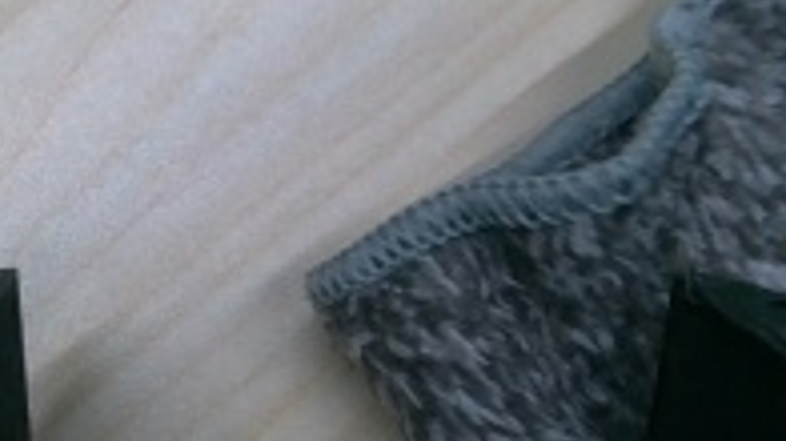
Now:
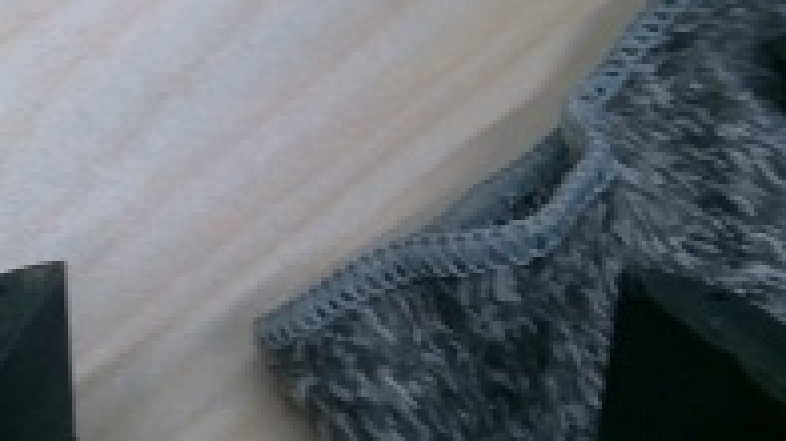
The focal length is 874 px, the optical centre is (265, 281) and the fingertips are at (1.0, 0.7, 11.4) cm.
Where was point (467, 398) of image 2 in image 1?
[540, 359]
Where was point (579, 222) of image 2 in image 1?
[669, 159]
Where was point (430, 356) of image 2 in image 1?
[498, 312]
